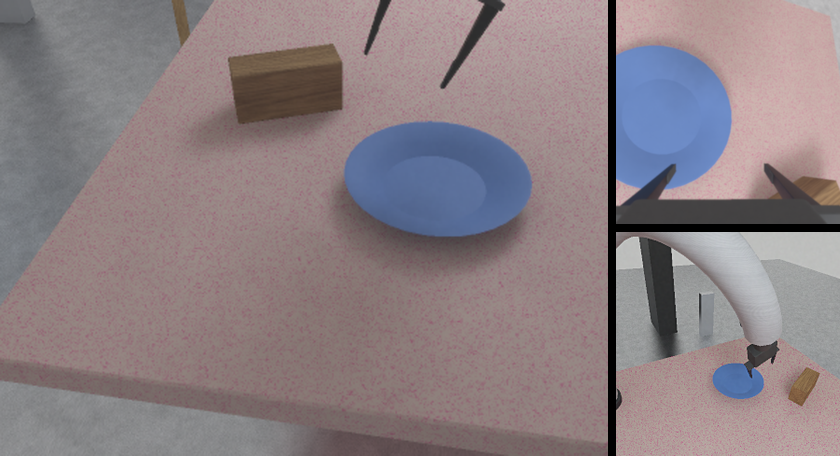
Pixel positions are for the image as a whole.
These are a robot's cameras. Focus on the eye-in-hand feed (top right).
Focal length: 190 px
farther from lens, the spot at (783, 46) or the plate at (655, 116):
the spot at (783, 46)
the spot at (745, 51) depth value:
28.9 centimeters
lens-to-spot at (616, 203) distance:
18.4 centimeters
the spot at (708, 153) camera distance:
21.8 centimeters
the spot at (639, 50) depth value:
20.4 centimeters
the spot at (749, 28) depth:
30.1 centimeters
